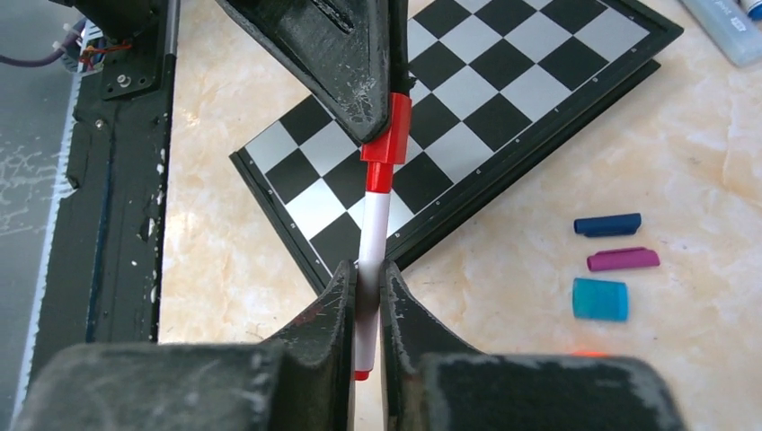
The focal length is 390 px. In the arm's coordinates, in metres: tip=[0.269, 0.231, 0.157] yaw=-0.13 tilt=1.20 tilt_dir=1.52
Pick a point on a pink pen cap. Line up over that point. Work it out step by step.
Pink pen cap: at (623, 258)
Spot straight below the gripper: (370, 271)
Gap right in the picture ≈ 0.143 m
Gap up in the picture ≈ 0.030 m
Picture right, in the arm's axes = (cos(yaw), sin(yaw)) = (cos(-0.13), sin(-0.13)) = (0.992, -0.130)
Picture up, in the arm's axes = (-sin(yaw), cos(yaw)) = (0.130, 0.992)
Move = gap right · picture right + gap up · picture up = 0.143 · (0.992, -0.130) + 0.030 · (0.130, 0.992) = (0.146, 0.011) m
Target = tip + move = (0.269, 0.231) + (0.146, 0.011) = (0.415, 0.242) m
Length of the move = √(0.146² + 0.011²) = 0.146 m
Lined up already (within 0.02 m)? 0.146 ≥ 0.02, so no
